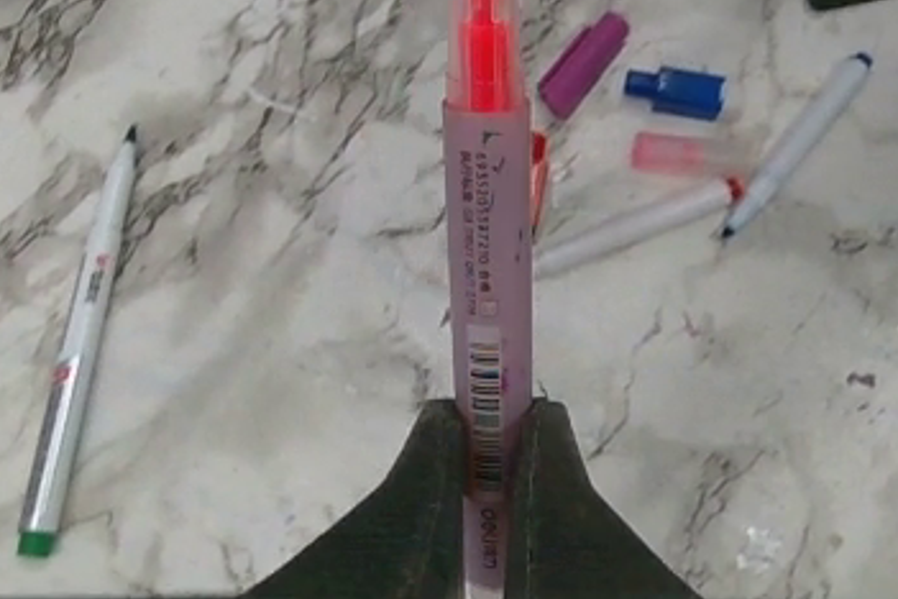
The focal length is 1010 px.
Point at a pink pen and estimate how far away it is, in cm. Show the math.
Location: (484, 108)
Opposite edges: (449, 244), (528, 241)
Size in pixels = √((528 − 449)² + (244 − 241)²) = 79 px
Real size ≈ 1.0 cm
Depth = focal length × real size ÷ size in pixels = 1010 × 1.0 ÷ 79 = 12.8 cm
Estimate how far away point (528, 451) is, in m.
0.122
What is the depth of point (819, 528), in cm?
31.9
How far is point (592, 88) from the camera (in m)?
0.346
